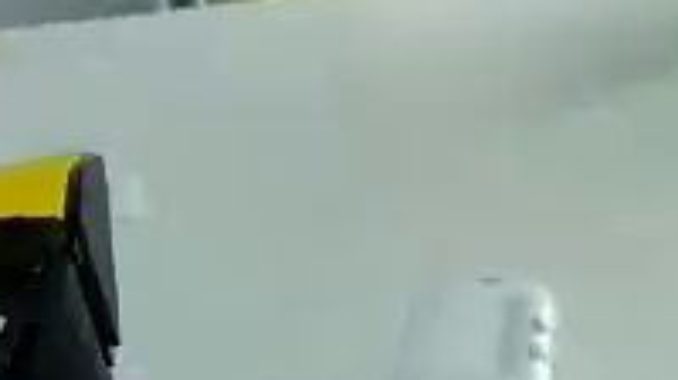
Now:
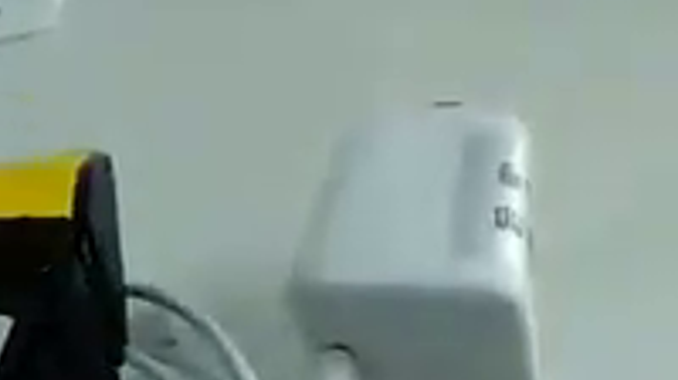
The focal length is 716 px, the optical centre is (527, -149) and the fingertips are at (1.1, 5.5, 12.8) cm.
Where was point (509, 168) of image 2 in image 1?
[539, 321]
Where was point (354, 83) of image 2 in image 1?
[412, 267]
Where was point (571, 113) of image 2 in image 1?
[599, 286]
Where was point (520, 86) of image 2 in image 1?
[553, 266]
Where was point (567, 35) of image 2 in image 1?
[590, 223]
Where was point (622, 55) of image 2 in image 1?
[636, 236]
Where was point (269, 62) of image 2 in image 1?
[339, 250]
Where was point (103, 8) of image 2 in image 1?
[175, 199]
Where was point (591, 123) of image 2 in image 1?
[609, 292]
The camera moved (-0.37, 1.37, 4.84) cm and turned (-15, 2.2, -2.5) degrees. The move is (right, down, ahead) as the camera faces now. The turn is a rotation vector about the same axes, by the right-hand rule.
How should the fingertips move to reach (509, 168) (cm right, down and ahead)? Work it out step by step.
In image 1: (539, 321)
Lens distortion: too large to triangulate
Estimated depth ≈ 11.2 cm
Right of the camera ≈ -0.3 cm
Down from the camera ≈ 5.3 cm
From the fingertips = (right, down, depth) - fingertips = (-0.3, 5.3, 11.2) - (1.1, 5.5, 12.8) = (-1.4, -0.2, -1.6) cm
If I closed now, would that point be between the fingertips? yes
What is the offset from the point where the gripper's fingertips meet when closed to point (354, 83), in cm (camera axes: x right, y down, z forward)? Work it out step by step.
In image 1: (412, 267)
Lens distortion: too large to triangulate
Estimated depth ≈ 20.2 cm
Right of the camera ≈ -5.2 cm
Down from the camera ≈ 6.9 cm
From the fingertips = (right, down, depth) - fingertips = (-5.2, 6.9, 20.2) - (1.1, 5.5, 12.8) = (-6.3, 1.4, 7.4) cm
If I closed now, would that point be between the fingertips? no
